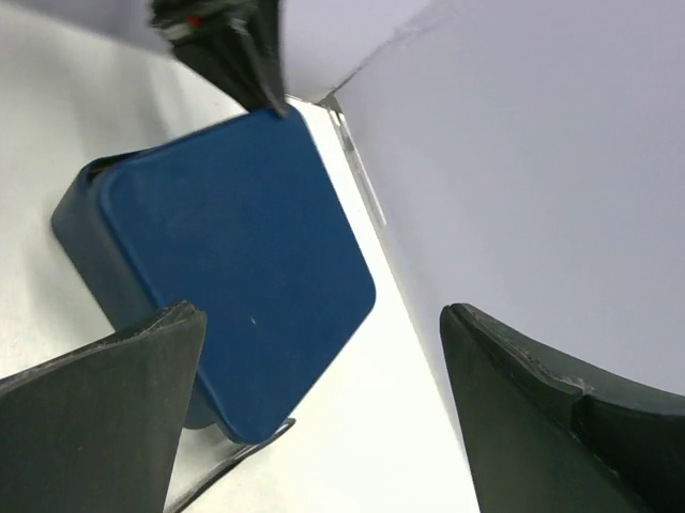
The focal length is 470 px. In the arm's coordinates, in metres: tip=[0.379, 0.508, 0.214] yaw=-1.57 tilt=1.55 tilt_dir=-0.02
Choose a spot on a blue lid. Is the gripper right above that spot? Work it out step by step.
Blue lid: pixel (225, 218)
Going straight down, the gripper lands at: (90, 445)
Error right in the picture ≈ 0.013 m
Error up in the picture ≈ 0.124 m
Picture right, in the arm's axes = (cos(yaw), sin(yaw)) = (cos(-1.57), sin(-1.57)) = (0.001, -1.000)
Picture up, in the arm's axes = (-sin(yaw), cos(yaw)) = (1.000, 0.001)
Move = error right × picture right + error up × picture up = 0.013 × (0.001, -1.000) + 0.124 × (1.000, 0.001) = (0.124, -0.013) m
Target = tip + move = (0.379, 0.508) + (0.124, -0.013) = (0.503, 0.495) m
Length of the move = √(0.124² + (-0.013)²) = 0.125 m
Lined up (within 0.02 m)? 0.125 ≥ 0.02, so no
